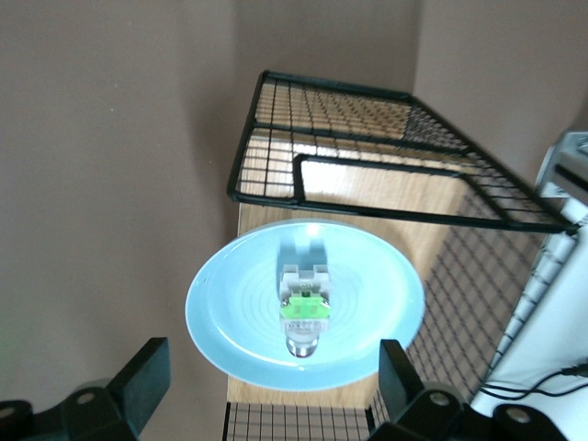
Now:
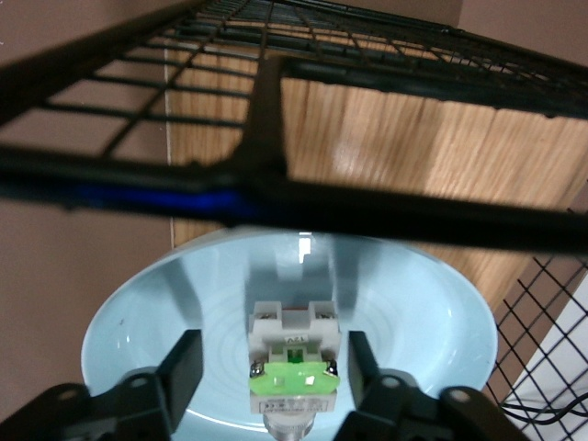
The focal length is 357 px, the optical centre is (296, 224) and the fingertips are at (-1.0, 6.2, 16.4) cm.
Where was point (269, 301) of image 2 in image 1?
[291, 264]
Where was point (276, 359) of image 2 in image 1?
[295, 295]
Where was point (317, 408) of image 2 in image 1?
[318, 328]
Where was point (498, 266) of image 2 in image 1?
[423, 247]
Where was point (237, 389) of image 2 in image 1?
[269, 329]
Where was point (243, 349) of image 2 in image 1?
[274, 298]
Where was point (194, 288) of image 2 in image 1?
[248, 259]
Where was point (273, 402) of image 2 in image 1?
[293, 323]
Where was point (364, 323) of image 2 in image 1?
[346, 281]
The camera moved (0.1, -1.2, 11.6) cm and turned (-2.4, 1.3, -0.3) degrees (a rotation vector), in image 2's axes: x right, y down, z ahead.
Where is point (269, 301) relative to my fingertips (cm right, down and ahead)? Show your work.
In image 1: (291, 264)
Lens distortion: small
Without the rotation = (291, 264) rotated by (2.4, -1.3, 0.3) degrees = (283, 249)
Parallax in y = 249 - 301 = -52 px
Pixels from centre = 249 - 224 = 25 px
Depth = (focal length × move down - pixels from centre × move ahead) / parallax = (357 × (-1.2) - 25 × 11.6) / (-52) = (-428.4 - 290) / (-52) = -718.4 / (-52) = 13.8 cm
Right of the camera = (x - centre x) × depth / focal length = (269 - 296) × 13.8 / 357 = -1.0 cm
Down from the camera = (y - centre y) × depth / focal length = (301 - 224) × 13.8 / 357 = 3.0 cm
From the fingertips = (right, down, depth) - fingertips = (-1.0, 3.0, 13.8) - (-1.0, 6.2, 16.4) = (0.0, -3.2, -2.6) cm
If I closed now, would that point be between the fingertips? no
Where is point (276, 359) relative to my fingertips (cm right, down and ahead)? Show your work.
In image 1: (295, 295)
Lens distortion: small
Without the rotation = (295, 295) rotated by (2.4, -1.3, 0.3) degrees = (287, 280)
Parallax in y = 280 - 359 = -79 px
Pixels from centre = 280 - 224 = 56 px
Depth = (focal length × move down - pixels from centre × move ahead) / parallax = (357 × (-1.2) - 56 × 11.6) / (-79) = (-428.4 - 649.6) / (-79) = -1078 / (-79) = 13.6 cm
Right of the camera = (x - centre x) × depth / focal length = (276 - 296) × 13.6 / 357 = -0.8 cm
Down from the camera = (y - centre y) × depth / focal length = (359 - 224) × 13.6 / 357 = 5.1 cm
From the fingertips = (right, down, depth) - fingertips = (-0.8, 5.1, 13.6) - (-1.0, 6.2, 16.4) = (0.2, -1.1, -2.8) cm
If I closed now, would that point be between the fingertips? maybe
